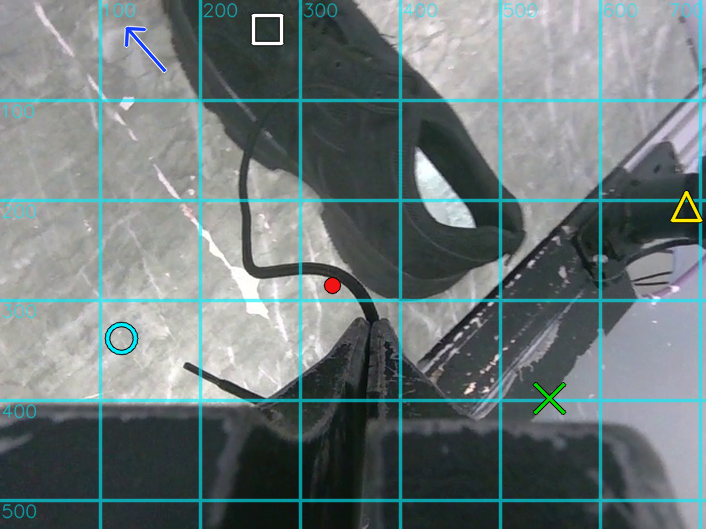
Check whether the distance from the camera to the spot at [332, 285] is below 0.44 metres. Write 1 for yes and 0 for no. 1
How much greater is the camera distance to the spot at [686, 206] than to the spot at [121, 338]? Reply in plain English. Along the optical axis, the spot at [686, 206] is offset behind the spot at [121, 338] by 0.122 metres.
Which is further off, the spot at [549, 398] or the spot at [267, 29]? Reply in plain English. In terms of distance to the camera, between the spot at [549, 398] and the spot at [267, 29] the larger belongs to the spot at [549, 398].
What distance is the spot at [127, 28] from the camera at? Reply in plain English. The depth of the spot at [127, 28] is 0.287 metres.
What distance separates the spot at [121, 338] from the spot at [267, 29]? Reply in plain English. Between the spot at [121, 338] and the spot at [267, 29], the distance is 0.191 metres.
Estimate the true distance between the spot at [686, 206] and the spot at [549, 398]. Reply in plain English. The distance separating the spot at [686, 206] and the spot at [549, 398] is roughly 0.215 metres.
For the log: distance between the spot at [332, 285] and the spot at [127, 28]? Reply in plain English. distance from the spot at [332, 285] to the spot at [127, 28] is roughly 0.200 metres
